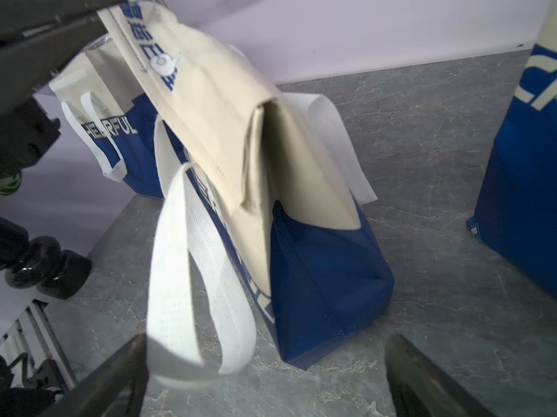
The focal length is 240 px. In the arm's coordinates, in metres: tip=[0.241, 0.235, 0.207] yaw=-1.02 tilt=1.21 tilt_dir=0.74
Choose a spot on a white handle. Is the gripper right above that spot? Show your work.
White handle: pixel (163, 325)
Where the gripper would land: (357, 400)
Gap right in the image ≈ -0.029 m
Gap up in the image ≈ 0.005 m
Image right, in the arm's axes = (cos(yaw), sin(yaw)) = (cos(-1.02), sin(-1.02)) = (0.523, -0.852)
Image up, in the arm's axes = (-sin(yaw), cos(yaw)) = (0.852, 0.523)
Move = gap right * image right + gap up * image up = -0.029 * (0.523, -0.852) + 0.005 * (0.852, 0.523) = (-0.011, 0.027) m
Goal = tip + move = (0.241, 0.235) + (-0.011, 0.027) = (0.230, 0.262) m
Length of the move = sqrt((-0.011)^2 + 0.027^2) = 0.029 m
Lined up (within 0.02 m)? 0.029 >= 0.02, so no
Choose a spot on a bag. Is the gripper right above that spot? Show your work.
Bag: pixel (544, 211)
Where the gripper would land: (357, 400)
Gap right in the image ≈ 0.164 m
Gap up in the image ≈ 0.089 m
Image right, in the arm's axes = (cos(yaw), sin(yaw)) = (cos(-1.02), sin(-1.02)) = (0.523, -0.852)
Image up, in the arm's axes = (-sin(yaw), cos(yaw)) = (0.852, 0.523)
Move = gap right * image right + gap up * image up = 0.164 * (0.523, -0.852) + 0.089 * (0.852, 0.523) = (0.162, -0.093) m
Goal = tip + move = (0.241, 0.235) + (0.162, -0.093) = (0.403, 0.142) m
Length of the move = sqrt(0.162^2 + (-0.093)^2) = 0.187 m
Lined up (within 0.02 m)? 0.187 >= 0.02, so no
